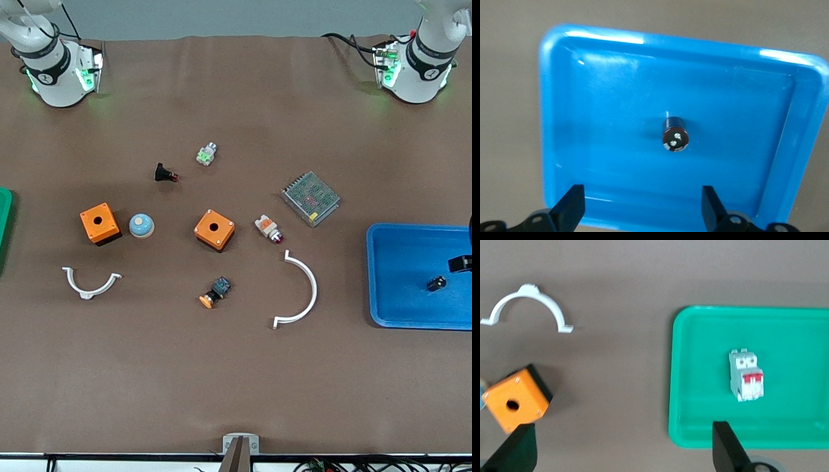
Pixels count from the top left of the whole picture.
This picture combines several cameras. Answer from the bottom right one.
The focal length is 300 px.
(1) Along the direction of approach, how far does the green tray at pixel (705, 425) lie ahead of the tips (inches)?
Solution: 15.0 in.
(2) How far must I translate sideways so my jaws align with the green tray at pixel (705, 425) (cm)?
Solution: 13.0 cm right.
